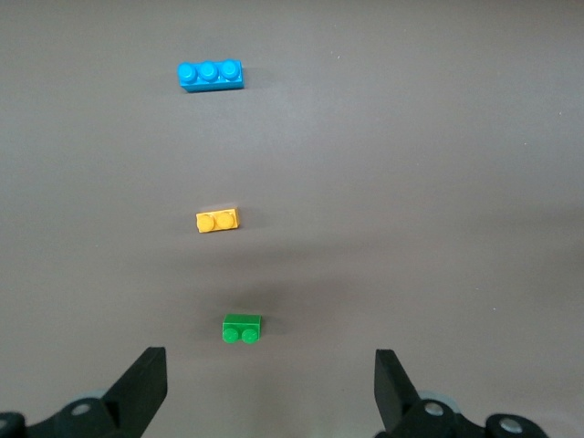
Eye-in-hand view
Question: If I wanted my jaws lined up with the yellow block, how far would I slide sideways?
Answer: left by 10.2 centimeters

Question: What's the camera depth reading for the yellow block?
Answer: around 56.1 centimeters

